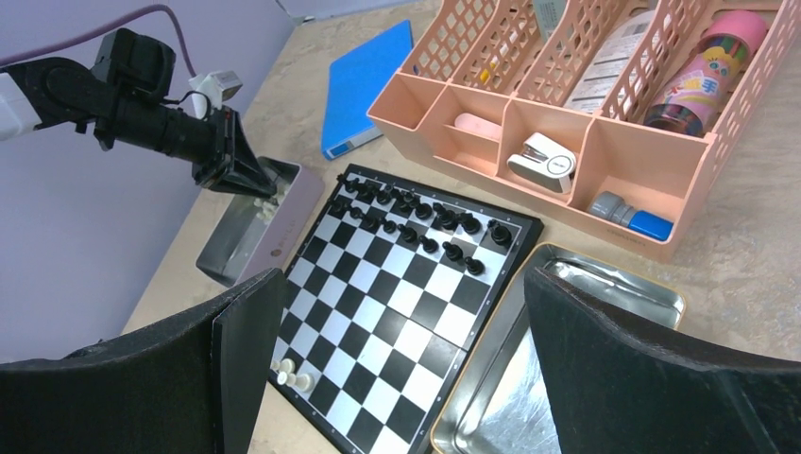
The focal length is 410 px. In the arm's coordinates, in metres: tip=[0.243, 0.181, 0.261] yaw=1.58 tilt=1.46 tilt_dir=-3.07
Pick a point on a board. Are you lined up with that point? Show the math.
Board: pixel (390, 306)
Where the gripper would land if lowered vertically: (556, 387)
Gap right in the image ≈ -0.149 m
Gap up in the image ≈ 0.092 m
Image right, in the arm's axes = (cos(yaw), sin(yaw)) = (cos(1.58), sin(1.58)) = (-0.009, 1.000)
Image up, in the arm's axes = (-sin(yaw), cos(yaw)) = (-1.000, -0.009)
Move = gap right × image right + gap up × image up = -0.149 × (-0.009, 1.000) + 0.092 × (-1.000, -0.009) = (-0.091, -0.150) m
Target = tip + move = (0.243, 0.181) + (-0.091, -0.150) = (0.152, 0.031) m
Distance to move = √((-0.091)² + (-0.150)²) = 0.175 m
Lined up (within 0.02 m)? 0.175 ≥ 0.02, so no
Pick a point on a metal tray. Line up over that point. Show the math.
Metal tray: pixel (496, 421)
Where the gripper would land if lowered vertically: (556, 387)
Gap right in the image ≈ -0.054 m
Gap up in the image ≈ -0.022 m
Image right, in the arm's axes = (cos(yaw), sin(yaw)) = (cos(1.58), sin(1.58)) = (-0.009, 1.000)
Image up, in the arm's axes = (-sin(yaw), cos(yaw)) = (-1.000, -0.009)
Move = gap right × image right + gap up × image up = -0.054 × (-0.009, 1.000) + (-0.022) × (-1.000, -0.009) = (0.022, -0.054) m
Target = tip + move = (0.243, 0.181) + (0.022, -0.054) = (0.265, 0.127) m
Distance to move = √(0.022² + (-0.054)²) = 0.058 m
Lined up before the move (within 0.02 m)? 0.058 ≥ 0.02, so no
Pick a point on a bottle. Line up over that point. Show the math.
Bottle: pixel (610, 208)
Where the gripper would land if lowered vertically: (556, 387)
Gap right in the image ≈ 0.075 m
Gap up in the image ≈ 0.129 m
Image right, in the arm's axes = (cos(yaw), sin(yaw)) = (cos(1.58), sin(1.58)) = (-0.009, 1.000)
Image up, in the arm's axes = (-sin(yaw), cos(yaw)) = (-1.000, -0.009)
Move = gap right × image right + gap up × image up = 0.075 × (-0.009, 1.000) + 0.129 × (-1.000, -0.009) = (-0.130, 0.074) m
Target = tip + move = (0.243, 0.181) + (-0.130, 0.074) = (0.113, 0.255) m
Distance to move = √((-0.130)² + 0.074²) = 0.150 m
Lined up before the move (within 0.02 m)? 0.150 ≥ 0.02, so no
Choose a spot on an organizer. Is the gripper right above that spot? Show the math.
Organizer: pixel (482, 70)
Where the gripper would land if lowered vertically: (556, 387)
Gap right in the image ≈ -0.007 m
Gap up in the image ≈ 0.328 m
Image right, in the arm's axes = (cos(yaw), sin(yaw)) = (cos(1.58), sin(1.58)) = (-0.009, 1.000)
Image up, in the arm's axes = (-sin(yaw), cos(yaw)) = (-1.000, -0.009)
Move = gap right × image right + gap up × image up = -0.007 × (-0.009, 1.000) + 0.328 × (-1.000, -0.009) = (-0.328, -0.010) m
Target = tip + move = (0.243, 0.181) + (-0.328, -0.010) = (-0.085, 0.171) m
Distance to move = √((-0.328)² + (-0.010)²) = 0.328 m
Lined up (within 0.02 m)? 0.328 ≥ 0.02, so no
